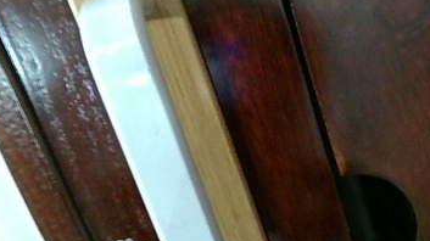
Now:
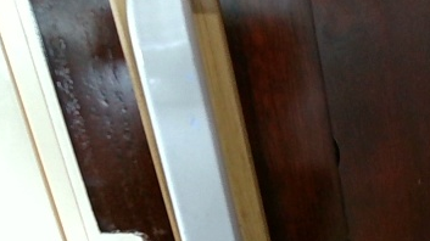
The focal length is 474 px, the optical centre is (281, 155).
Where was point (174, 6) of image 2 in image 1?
moved
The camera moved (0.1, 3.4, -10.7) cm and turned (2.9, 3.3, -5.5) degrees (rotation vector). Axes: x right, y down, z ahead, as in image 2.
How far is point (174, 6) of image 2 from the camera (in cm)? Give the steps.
Match in image 1: it moved, so can't triangulate
Depth by eye ≈ 10.6 cm
